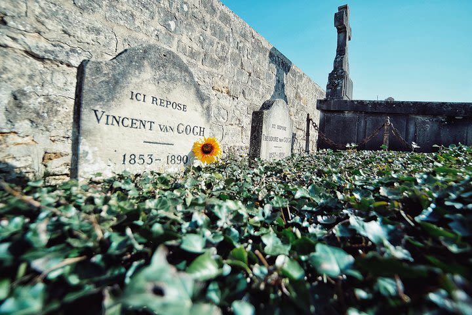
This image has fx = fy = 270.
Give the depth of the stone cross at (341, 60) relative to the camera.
about 3.32 meters
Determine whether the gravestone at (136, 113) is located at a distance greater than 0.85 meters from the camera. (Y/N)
Y
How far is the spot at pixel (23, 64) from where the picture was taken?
about 1.16 meters
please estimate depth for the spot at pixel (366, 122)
about 2.58 meters
